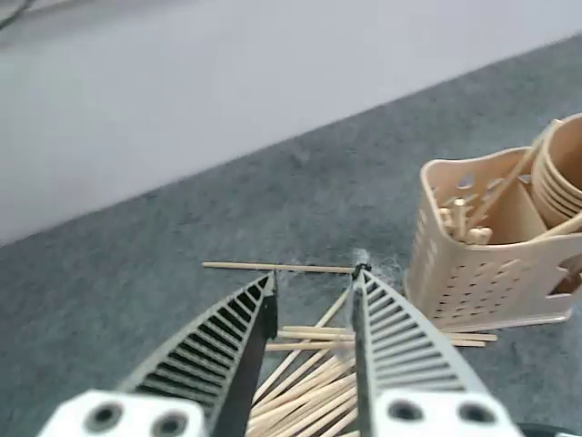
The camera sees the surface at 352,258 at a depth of 17 in.
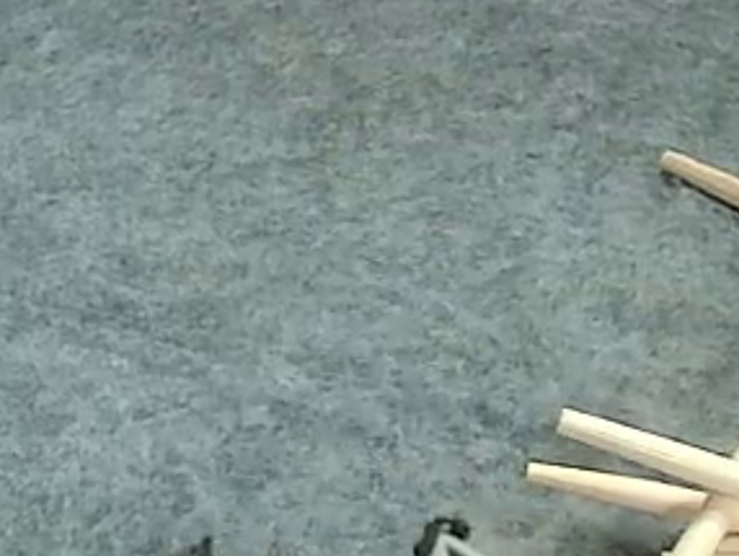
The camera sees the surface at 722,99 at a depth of 11 in.
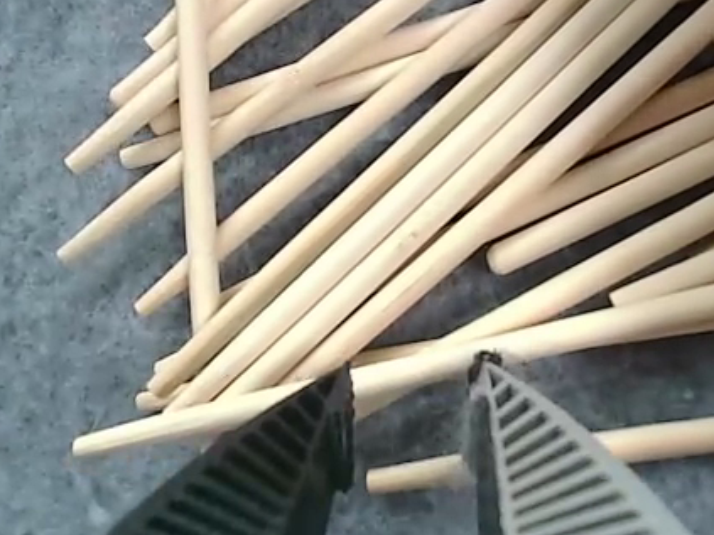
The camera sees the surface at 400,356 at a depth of 5 in.
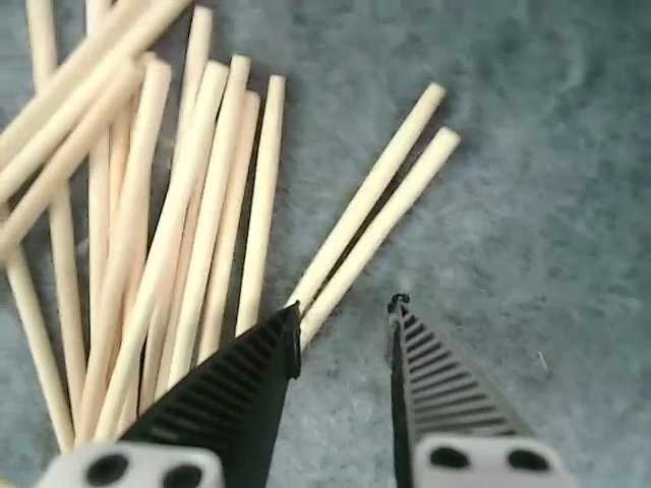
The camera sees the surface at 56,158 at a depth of 5 in.
